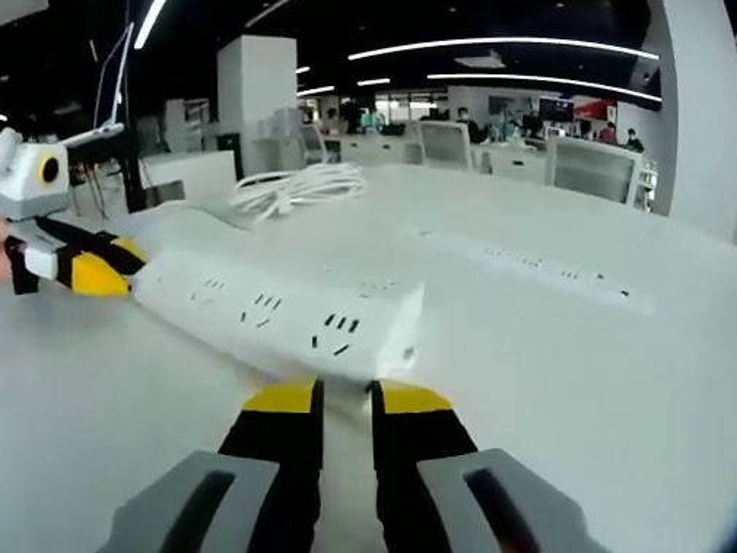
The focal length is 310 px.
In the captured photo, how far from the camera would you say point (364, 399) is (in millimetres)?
137

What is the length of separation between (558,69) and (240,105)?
526.3cm

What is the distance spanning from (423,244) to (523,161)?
2047 millimetres

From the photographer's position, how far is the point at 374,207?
0.459 m

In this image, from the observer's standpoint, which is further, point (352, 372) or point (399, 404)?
point (352, 372)

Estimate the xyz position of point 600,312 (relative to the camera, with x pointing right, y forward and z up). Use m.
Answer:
(0.207, 0.217, -0.038)

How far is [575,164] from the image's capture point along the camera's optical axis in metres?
1.076

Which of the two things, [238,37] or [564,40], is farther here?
[238,37]

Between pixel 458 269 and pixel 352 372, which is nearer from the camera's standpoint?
pixel 352 372

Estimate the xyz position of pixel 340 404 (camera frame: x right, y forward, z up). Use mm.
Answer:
(-13, 146, -65)

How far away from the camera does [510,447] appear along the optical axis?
0.120 meters

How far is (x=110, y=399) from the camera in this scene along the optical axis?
119 mm

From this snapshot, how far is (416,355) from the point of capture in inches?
7.17

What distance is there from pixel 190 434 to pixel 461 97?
558.5cm

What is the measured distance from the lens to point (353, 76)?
4.716m

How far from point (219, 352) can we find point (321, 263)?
142 mm

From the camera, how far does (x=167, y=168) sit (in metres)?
1.658

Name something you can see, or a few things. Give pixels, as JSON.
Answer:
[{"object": "coiled white cable", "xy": [301, 191]}]
